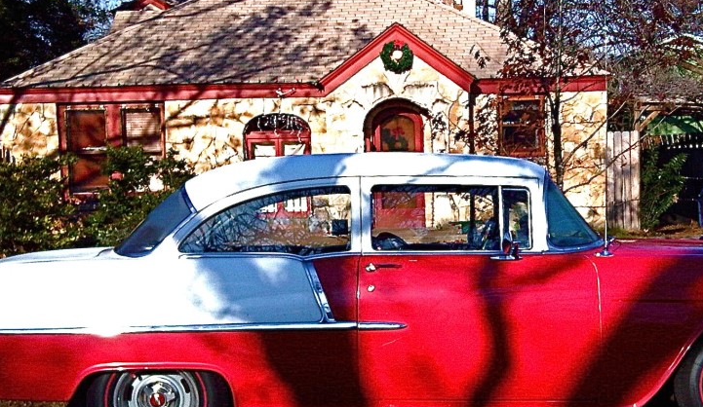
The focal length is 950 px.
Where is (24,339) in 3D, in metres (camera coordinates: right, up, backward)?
(-1.78, -0.74, -5.28)

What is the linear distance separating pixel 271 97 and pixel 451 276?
40.9 ft

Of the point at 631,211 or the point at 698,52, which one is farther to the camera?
the point at 631,211

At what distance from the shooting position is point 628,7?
11.0m

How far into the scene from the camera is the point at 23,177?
1448 cm

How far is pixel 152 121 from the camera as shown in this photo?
1793 cm

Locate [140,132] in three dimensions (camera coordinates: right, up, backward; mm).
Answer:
(-3926, 1322, -17946)

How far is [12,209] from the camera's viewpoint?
14201mm

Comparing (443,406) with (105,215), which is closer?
(443,406)

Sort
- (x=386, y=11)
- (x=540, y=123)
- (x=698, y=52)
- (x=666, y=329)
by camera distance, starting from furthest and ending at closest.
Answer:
1. (x=386, y=11)
2. (x=698, y=52)
3. (x=540, y=123)
4. (x=666, y=329)

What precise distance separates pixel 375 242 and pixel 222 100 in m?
12.5

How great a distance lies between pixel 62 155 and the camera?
16.4m

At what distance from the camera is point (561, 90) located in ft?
35.8

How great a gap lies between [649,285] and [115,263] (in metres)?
3.01

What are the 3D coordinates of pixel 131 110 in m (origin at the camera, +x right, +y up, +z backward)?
(-4.09, 1.73, -17.87)

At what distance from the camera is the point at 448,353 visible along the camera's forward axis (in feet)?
17.3

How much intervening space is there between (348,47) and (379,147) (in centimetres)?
227

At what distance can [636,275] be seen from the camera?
5.32 m

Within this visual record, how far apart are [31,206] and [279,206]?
9832mm

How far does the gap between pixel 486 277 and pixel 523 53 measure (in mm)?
5424

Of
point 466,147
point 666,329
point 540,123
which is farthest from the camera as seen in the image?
point 466,147

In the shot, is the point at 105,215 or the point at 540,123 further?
the point at 105,215

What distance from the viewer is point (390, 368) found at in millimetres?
5274
